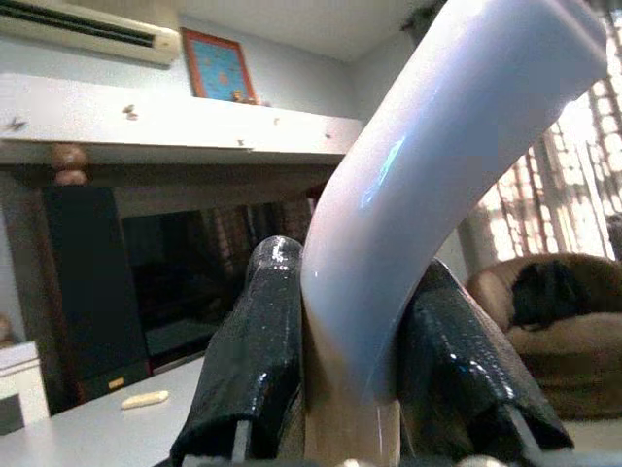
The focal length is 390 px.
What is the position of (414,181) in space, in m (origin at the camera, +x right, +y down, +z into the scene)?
(0.017, -0.008, 0.064)

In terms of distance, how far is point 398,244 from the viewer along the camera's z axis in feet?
0.214

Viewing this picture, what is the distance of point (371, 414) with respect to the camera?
0.238 feet

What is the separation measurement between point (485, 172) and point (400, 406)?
44 mm

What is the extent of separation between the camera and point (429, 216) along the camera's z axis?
65mm

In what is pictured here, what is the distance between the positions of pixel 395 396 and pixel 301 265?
0.099 ft

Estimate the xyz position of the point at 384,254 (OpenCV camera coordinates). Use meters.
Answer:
(0.012, 0.004, 0.065)

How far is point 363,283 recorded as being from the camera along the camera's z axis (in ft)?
0.213

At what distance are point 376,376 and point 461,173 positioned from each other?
37 mm

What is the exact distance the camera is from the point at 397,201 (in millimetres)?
64

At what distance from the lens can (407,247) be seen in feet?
0.215

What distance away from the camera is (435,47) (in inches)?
2.44

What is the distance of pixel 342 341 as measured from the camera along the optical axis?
67mm

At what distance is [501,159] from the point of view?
64 millimetres

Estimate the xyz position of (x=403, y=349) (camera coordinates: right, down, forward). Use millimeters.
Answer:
(16, 21, 67)

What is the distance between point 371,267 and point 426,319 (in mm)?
12

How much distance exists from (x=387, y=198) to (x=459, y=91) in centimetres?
2.0
